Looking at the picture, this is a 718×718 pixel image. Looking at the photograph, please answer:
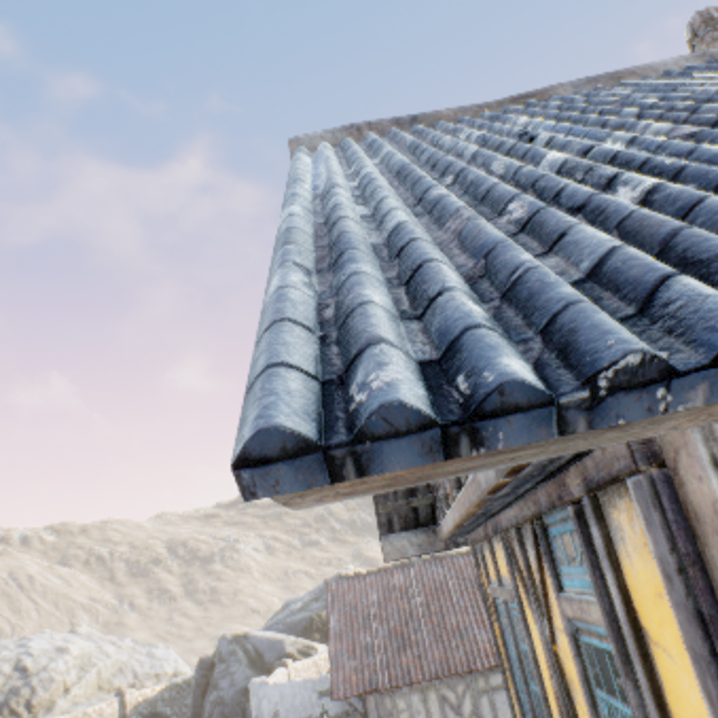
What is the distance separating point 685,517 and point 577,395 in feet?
3.15

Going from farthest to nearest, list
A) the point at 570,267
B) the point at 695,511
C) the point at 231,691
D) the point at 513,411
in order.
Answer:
the point at 231,691
the point at 695,511
the point at 570,267
the point at 513,411

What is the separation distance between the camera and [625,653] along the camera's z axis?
2531mm

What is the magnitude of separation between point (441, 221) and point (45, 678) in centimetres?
4455

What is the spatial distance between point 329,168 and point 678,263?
8.15 feet

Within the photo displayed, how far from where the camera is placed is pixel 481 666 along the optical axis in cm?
2043

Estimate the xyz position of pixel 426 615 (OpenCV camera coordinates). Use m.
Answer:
(2.08, 7.64, 22.18)

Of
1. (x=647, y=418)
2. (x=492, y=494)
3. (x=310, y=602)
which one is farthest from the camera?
(x=310, y=602)

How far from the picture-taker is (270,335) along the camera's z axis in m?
1.41

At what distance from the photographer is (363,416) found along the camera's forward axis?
1.07m

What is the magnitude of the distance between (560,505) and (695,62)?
14.0 feet

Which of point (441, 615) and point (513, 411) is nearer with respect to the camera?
point (513, 411)

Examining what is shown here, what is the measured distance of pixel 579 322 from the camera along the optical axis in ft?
3.88

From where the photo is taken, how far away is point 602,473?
2166mm

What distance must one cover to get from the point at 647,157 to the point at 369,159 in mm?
2016

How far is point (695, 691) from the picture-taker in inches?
77.9

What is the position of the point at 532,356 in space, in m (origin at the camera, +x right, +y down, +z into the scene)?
(0.31, -0.01, 1.24)

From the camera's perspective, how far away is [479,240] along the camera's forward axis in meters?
1.80

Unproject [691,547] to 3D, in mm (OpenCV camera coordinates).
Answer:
(840, 459, 1805)

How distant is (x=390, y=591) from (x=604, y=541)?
2187 centimetres

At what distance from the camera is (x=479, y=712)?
20.2 m

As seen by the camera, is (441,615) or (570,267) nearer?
(570,267)

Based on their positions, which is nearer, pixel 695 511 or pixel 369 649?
pixel 695 511
